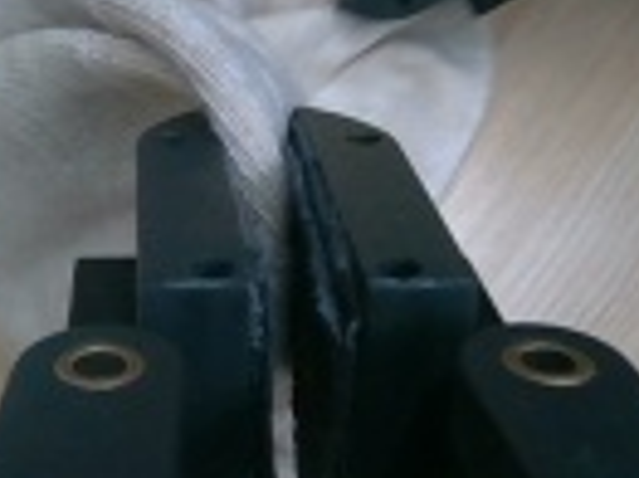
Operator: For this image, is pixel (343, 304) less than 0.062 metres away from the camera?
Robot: No.
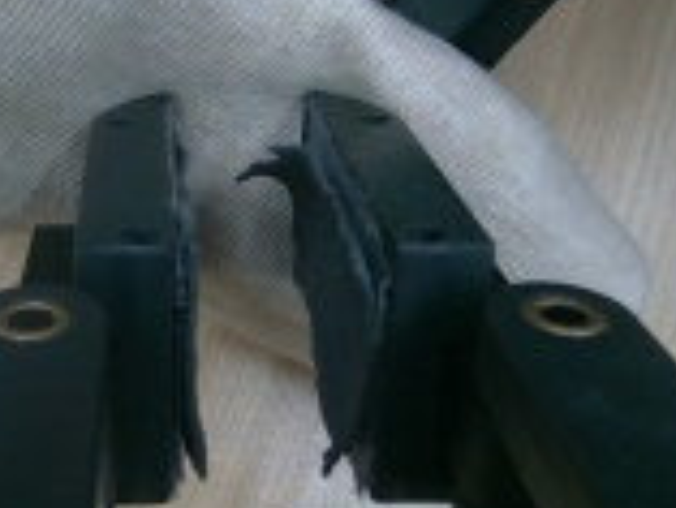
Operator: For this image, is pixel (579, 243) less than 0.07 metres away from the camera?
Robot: No.
